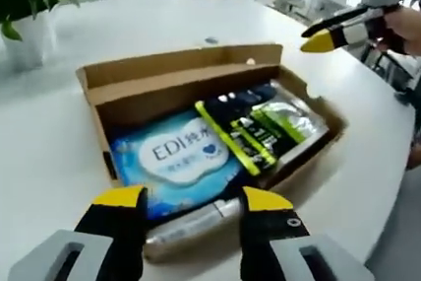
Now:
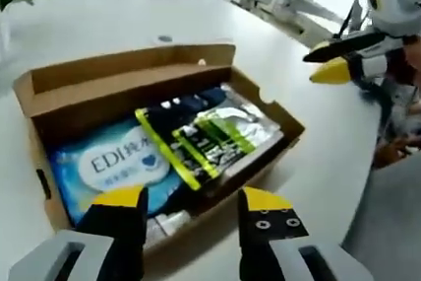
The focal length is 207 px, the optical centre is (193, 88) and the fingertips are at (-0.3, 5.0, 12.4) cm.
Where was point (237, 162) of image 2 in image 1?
[290, 150]
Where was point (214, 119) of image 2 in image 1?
[268, 112]
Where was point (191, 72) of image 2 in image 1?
[243, 69]
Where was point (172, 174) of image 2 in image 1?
[231, 161]
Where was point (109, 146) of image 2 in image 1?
[170, 135]
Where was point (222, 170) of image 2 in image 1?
[278, 157]
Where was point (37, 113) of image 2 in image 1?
[101, 102]
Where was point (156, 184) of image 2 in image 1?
[216, 171]
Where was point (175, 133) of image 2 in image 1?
[233, 123]
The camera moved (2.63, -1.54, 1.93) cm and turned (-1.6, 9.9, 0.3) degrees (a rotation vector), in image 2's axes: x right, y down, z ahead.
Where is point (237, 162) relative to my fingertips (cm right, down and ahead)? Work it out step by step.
Same point in image 1: (290, 150)
Lens distortion: too large to triangulate
Depth ≈ 21.1 cm
Right of the camera ≈ 4.8 cm
Down from the camera ≈ 8.0 cm
Offset = (right, down, depth) − fingertips = (4.8, 8.0, 21.1) − (-0.3, 5.0, 12.4) = (5.1, 3.0, 8.7) cm
If I closed now, would that point be between the fingertips? no
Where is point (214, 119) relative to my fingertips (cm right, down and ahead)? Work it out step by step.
Same point in image 1: (268, 112)
Lens distortion: too large to triangulate
Depth ≈ 25.8 cm
Right of the camera ≈ 2.7 cm
Down from the camera ≈ 4.0 cm
Offset = (right, down, depth) − fingertips = (2.7, 4.0, 25.8) − (-0.3, 5.0, 12.4) = (3.0, -1.0, 13.4) cm
If I closed now, would that point be between the fingertips? no
